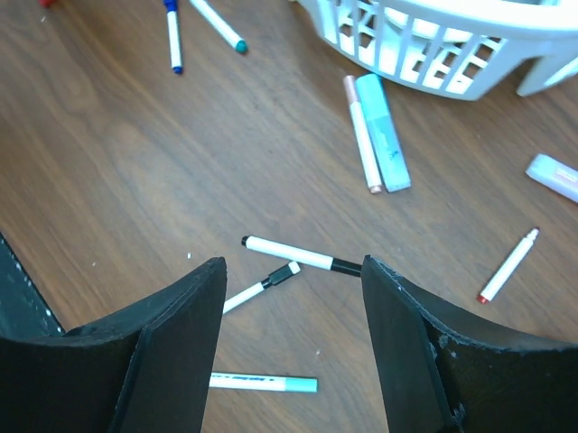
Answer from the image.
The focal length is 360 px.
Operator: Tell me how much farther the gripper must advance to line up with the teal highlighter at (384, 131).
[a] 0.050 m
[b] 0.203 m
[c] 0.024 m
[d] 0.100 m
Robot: b
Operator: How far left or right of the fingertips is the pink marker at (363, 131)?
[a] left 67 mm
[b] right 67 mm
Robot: b
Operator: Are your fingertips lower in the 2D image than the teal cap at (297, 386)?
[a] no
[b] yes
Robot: a
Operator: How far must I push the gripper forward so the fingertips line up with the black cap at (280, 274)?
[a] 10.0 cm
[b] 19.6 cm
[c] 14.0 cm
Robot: a
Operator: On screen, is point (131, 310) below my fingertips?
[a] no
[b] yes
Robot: b
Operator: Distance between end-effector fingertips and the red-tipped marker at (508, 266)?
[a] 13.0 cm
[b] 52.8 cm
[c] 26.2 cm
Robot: c
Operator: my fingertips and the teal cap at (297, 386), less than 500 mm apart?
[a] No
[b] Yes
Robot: b
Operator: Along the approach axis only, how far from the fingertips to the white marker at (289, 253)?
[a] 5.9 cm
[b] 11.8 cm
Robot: b
